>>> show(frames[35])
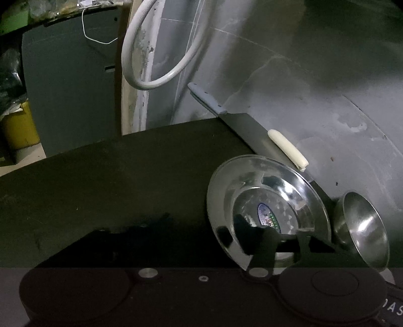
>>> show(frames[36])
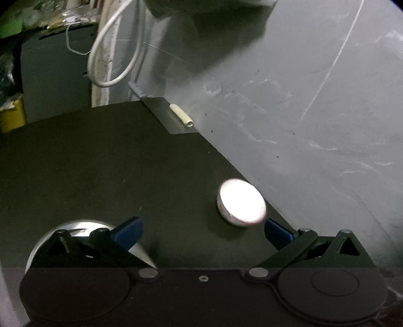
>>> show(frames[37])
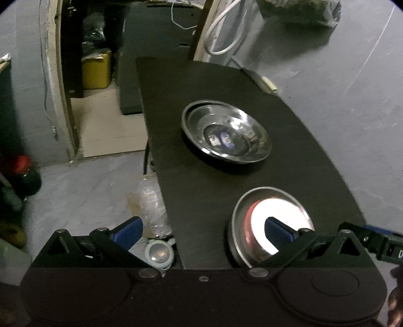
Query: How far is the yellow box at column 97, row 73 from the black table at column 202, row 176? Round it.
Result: The distance of the yellow box at column 97, row 73 from the black table at column 202, row 176 is about 66 inches.
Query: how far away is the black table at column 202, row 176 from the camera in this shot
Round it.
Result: The picture puts the black table at column 202, row 176 at a depth of 11 inches.
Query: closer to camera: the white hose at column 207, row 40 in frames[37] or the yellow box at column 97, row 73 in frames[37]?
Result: Between the white hose at column 207, row 40 in frames[37] and the yellow box at column 97, row 73 in frames[37], the one more in the foreground is the white hose.
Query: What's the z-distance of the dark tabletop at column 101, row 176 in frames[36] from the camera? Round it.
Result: Seen from the camera, the dark tabletop at column 101, row 176 in frames[36] lies at a depth of 11 inches.
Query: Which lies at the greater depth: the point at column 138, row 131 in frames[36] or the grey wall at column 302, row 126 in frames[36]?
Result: Measured from the camera, the farther of the point at column 138, row 131 in frames[36] and the grey wall at column 302, row 126 in frames[36] is the point at column 138, row 131 in frames[36].
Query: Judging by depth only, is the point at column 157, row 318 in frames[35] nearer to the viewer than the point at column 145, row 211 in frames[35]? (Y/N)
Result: Y
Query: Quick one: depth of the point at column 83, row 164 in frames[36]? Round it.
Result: Along the camera's viewing axis, the point at column 83, row 164 in frames[36] is 11 inches out.
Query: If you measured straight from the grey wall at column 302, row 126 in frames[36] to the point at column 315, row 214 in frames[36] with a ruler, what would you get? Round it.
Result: The estimated distance from the point at column 315, row 214 in frames[36] to the grey wall at column 302, row 126 in frames[36] is 6 inches.
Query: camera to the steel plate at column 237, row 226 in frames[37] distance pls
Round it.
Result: As far as I can tell, the steel plate at column 237, row 226 in frames[37] is 8 inches from the camera.
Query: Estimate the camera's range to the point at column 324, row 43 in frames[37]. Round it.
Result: The point at column 324, row 43 in frames[37] appears at a camera distance of 15 inches.
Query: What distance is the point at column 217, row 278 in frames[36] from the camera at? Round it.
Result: The point at column 217, row 278 in frames[36] has a depth from the camera of 2 inches.
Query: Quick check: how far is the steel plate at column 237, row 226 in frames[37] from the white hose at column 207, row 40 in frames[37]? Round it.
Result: The white hose at column 207, row 40 in frames[37] lies at a distance from the steel plate at column 237, row 226 in frames[37] of about 29 inches.
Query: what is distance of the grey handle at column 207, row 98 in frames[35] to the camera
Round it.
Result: The grey handle at column 207, row 98 in frames[35] is at a depth of 13 inches.
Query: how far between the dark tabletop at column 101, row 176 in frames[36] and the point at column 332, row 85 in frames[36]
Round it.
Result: The distance separating the dark tabletop at column 101, row 176 in frames[36] and the point at column 332, row 85 in frames[36] is roughly 15 inches.
